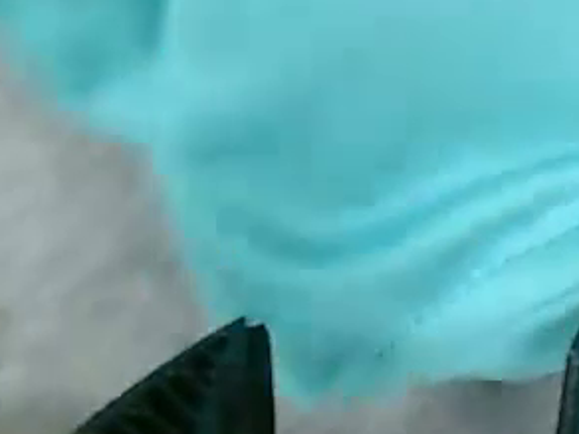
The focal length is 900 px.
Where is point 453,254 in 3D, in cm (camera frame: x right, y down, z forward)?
(2.4, 0.5, 13.0)

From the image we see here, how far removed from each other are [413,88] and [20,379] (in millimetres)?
101

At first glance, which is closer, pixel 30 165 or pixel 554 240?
pixel 554 240

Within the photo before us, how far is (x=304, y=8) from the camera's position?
0.394 feet

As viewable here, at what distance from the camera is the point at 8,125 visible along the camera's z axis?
14.8cm

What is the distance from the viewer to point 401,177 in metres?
0.130

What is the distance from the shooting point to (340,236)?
0.444ft

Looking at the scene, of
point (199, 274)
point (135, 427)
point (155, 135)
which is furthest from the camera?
point (199, 274)

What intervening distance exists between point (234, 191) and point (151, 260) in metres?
0.029

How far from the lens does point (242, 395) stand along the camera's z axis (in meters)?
0.123

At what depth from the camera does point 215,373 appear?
0.119 meters

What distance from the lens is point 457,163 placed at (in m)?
0.127

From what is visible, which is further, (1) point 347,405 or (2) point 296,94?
(1) point 347,405

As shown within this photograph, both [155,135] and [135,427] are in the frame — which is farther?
[155,135]

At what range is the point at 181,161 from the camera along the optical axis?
0.135 metres

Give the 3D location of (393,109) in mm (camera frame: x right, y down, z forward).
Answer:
(15, -15, 125)

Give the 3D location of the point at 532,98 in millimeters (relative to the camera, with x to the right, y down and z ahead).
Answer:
(33, -16, 121)

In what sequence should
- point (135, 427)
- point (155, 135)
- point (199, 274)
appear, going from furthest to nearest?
1. point (199, 274)
2. point (155, 135)
3. point (135, 427)

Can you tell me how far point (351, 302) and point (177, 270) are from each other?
0.036 metres

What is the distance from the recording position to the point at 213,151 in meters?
0.133
